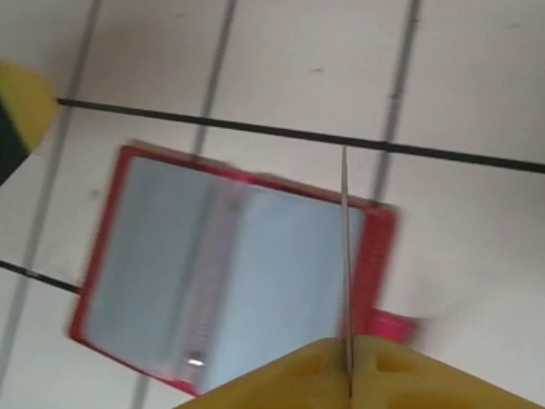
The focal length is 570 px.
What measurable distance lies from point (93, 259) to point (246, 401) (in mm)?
259

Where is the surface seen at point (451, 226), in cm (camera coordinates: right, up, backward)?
(7.2, -0.9, -22.1)

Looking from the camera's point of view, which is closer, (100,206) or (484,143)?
(484,143)

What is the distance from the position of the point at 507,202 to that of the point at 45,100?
0.589 feet

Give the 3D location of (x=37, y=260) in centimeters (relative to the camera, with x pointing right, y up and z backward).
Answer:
(-13.1, -3.1, -33.8)

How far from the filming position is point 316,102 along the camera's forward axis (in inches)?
10.20

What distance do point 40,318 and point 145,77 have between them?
14.4 centimetres

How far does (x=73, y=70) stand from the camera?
34.4 centimetres

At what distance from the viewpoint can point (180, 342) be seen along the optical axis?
0.920ft

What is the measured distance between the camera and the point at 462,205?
8.65 inches

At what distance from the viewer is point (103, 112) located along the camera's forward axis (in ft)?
1.073

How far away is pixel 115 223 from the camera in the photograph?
311 millimetres

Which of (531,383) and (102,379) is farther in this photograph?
(102,379)

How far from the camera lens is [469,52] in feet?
0.738

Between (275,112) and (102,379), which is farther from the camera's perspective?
(102,379)

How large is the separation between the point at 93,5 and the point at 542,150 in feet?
0.887

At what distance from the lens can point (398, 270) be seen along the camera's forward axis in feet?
0.756
